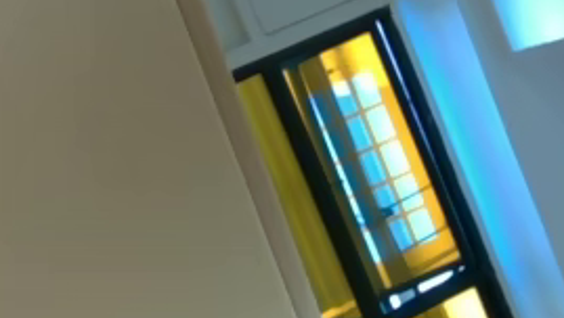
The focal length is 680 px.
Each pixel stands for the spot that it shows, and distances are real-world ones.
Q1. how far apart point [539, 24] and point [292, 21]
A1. 0.8m

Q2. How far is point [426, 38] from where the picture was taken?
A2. 2.6m

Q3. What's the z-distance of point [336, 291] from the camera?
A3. 2.6m

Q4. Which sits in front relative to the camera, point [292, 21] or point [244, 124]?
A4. point [244, 124]

